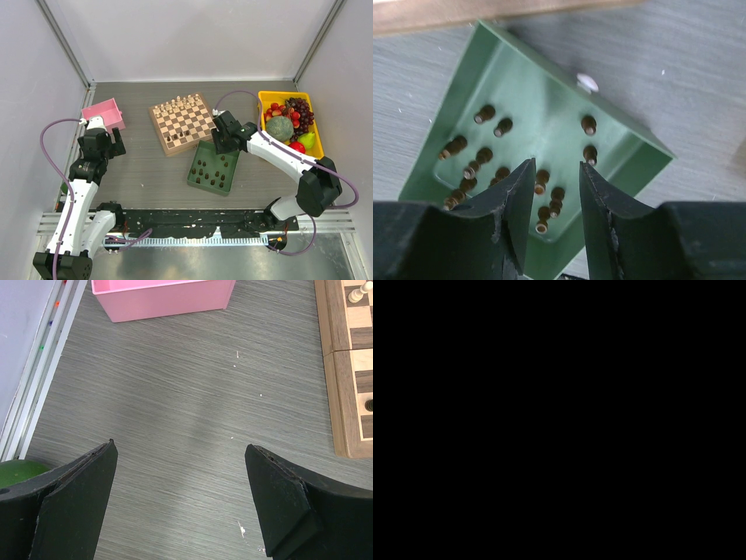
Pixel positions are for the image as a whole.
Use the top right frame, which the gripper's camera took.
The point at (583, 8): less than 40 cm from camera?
yes
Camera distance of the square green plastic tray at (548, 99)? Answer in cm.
23.4
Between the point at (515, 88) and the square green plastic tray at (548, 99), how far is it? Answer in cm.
3.5
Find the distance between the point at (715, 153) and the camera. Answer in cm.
24.4
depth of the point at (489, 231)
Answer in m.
0.056
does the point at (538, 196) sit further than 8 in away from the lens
yes
